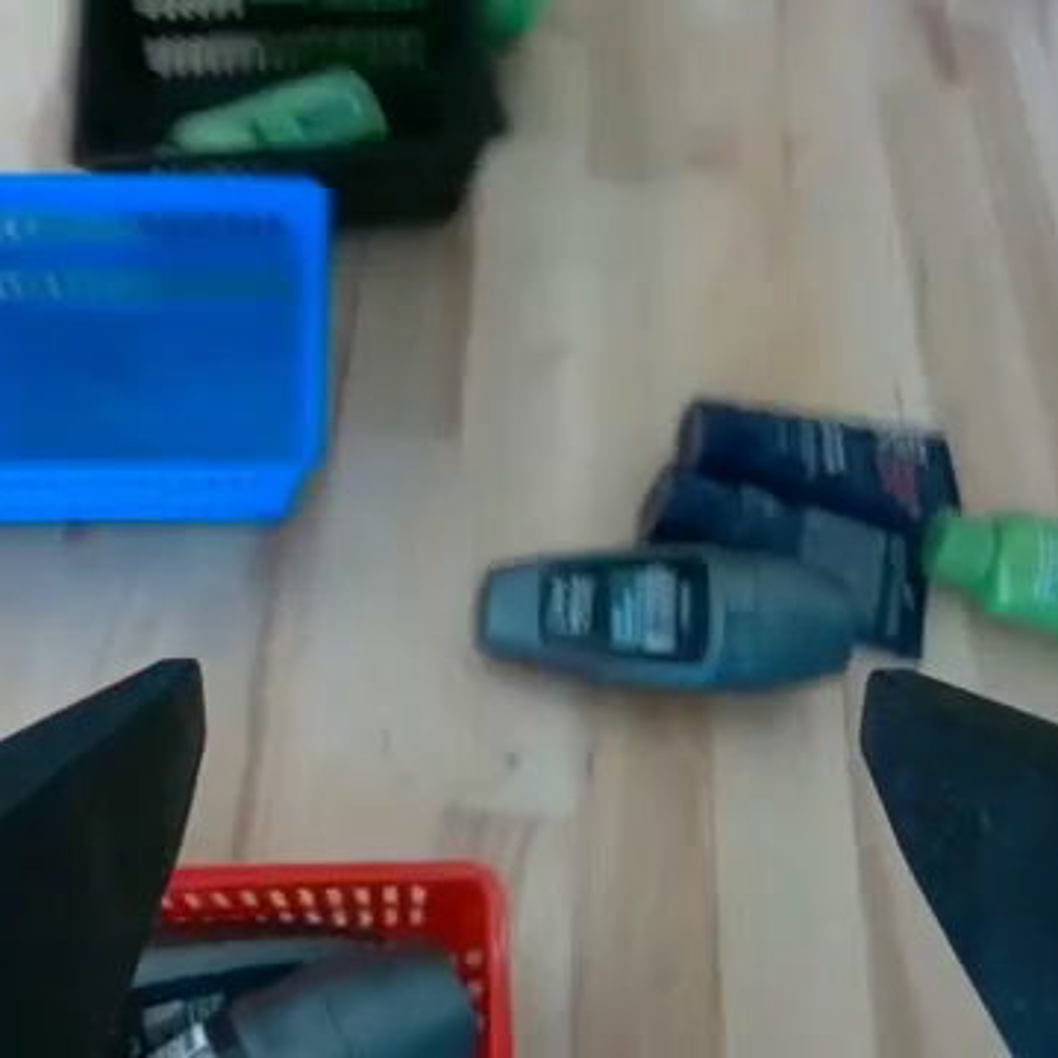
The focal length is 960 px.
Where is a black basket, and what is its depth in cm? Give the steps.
Location: (180, 57)
Edge pixels: (77, 113), (501, 113)
Apparent span = 501 − 77 = 424 px
Real span ≈ 16.4 cm
Depth = focal length × real span / apparent span = 960 × 16.4 / 424 = 37.1 cm
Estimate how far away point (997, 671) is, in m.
0.327
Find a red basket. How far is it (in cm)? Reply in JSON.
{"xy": [401, 900], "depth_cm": 24.2}
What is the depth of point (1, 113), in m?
0.437
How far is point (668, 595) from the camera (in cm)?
28.9
